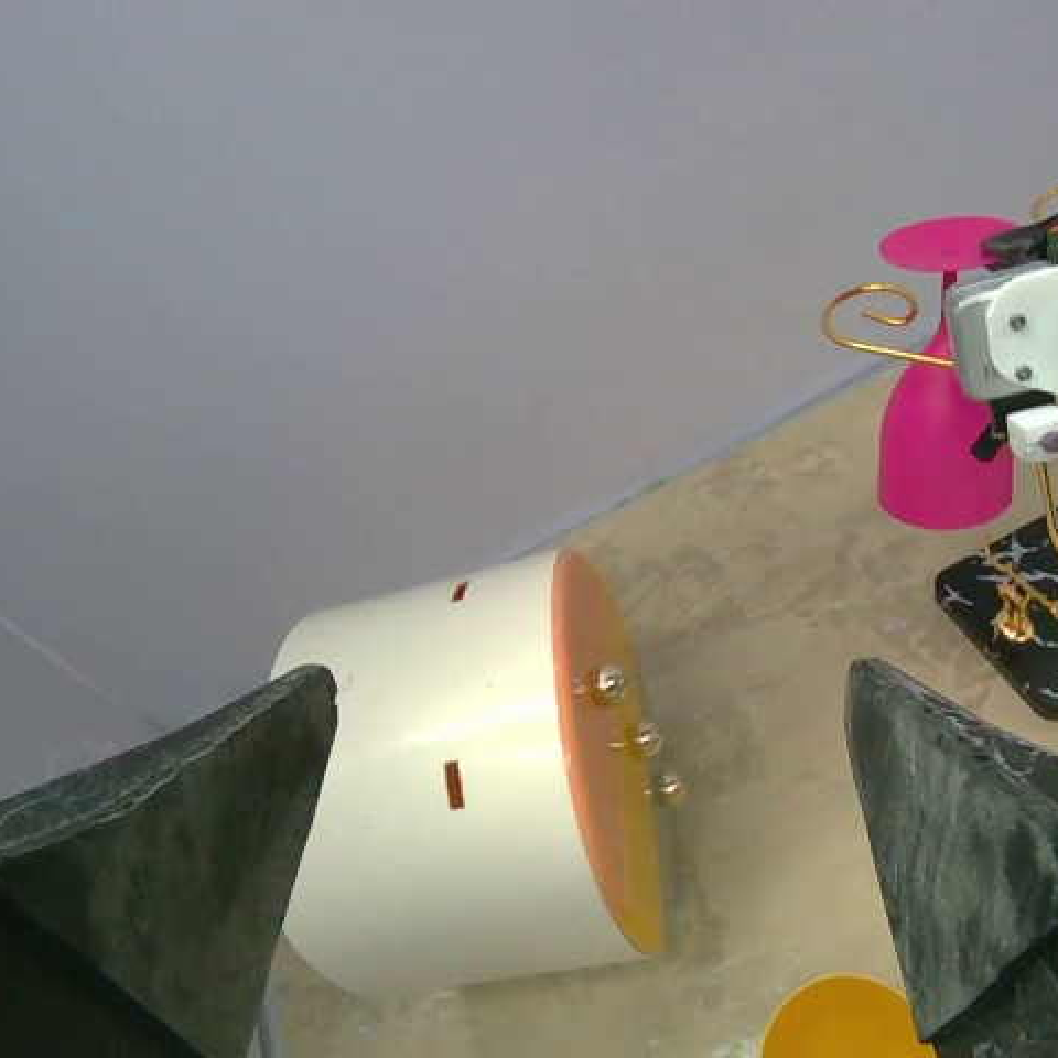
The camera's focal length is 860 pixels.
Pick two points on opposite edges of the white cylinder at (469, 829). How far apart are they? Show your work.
Physical size ≈ 21.8 cm
Edge pixels: (431, 584), (493, 980)
Size in the image = √((493 - 431)² + (980 - 584)²) = 401 px
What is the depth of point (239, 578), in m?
0.710
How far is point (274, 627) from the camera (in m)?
0.760
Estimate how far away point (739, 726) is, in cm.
65.5
